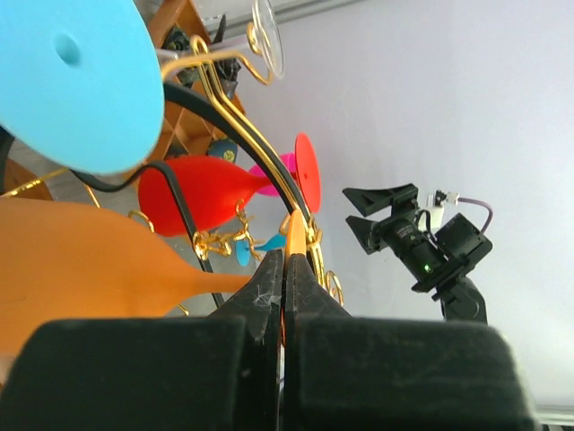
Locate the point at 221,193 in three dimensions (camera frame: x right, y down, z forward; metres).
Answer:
(-0.063, -0.023, 0.343)

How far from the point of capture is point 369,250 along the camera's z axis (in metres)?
0.636

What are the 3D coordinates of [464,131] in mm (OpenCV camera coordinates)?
(378, -182, 745)

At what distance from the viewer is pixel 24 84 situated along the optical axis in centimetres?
8.8

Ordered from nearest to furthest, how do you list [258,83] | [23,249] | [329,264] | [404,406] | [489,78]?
[404,406]
[23,249]
[489,78]
[258,83]
[329,264]

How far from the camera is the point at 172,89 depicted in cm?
19.9

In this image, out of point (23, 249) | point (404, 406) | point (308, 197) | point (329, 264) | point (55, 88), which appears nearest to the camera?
point (404, 406)

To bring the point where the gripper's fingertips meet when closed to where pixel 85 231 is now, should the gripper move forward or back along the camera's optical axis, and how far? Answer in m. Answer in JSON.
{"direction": "forward", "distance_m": 0.041}

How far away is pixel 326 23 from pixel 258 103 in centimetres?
22.6

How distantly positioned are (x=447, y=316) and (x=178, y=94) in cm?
49.7

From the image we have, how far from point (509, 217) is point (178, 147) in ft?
2.324

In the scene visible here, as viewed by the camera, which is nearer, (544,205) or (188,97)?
(188,97)

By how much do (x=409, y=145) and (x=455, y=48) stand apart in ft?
0.686

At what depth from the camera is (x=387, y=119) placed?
2.543 feet

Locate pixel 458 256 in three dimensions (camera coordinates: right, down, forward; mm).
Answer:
(254, 58, 517)

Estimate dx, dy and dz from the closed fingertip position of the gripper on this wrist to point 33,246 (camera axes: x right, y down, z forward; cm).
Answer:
(-12.9, -0.2, 3.0)

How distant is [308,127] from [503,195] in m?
0.458

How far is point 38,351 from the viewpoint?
3.2 cm

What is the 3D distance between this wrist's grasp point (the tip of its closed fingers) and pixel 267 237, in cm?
77.8

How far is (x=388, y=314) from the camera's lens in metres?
0.907

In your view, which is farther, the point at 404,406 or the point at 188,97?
the point at 188,97

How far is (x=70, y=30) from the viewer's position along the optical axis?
0.102 m

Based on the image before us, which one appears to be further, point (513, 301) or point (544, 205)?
point (513, 301)

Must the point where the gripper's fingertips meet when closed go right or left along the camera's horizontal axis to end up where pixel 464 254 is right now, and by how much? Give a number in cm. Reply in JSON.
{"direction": "right", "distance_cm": 26.6}

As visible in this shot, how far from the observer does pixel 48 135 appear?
93mm

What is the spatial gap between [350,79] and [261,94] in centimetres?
20.7

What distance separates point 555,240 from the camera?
0.762 meters
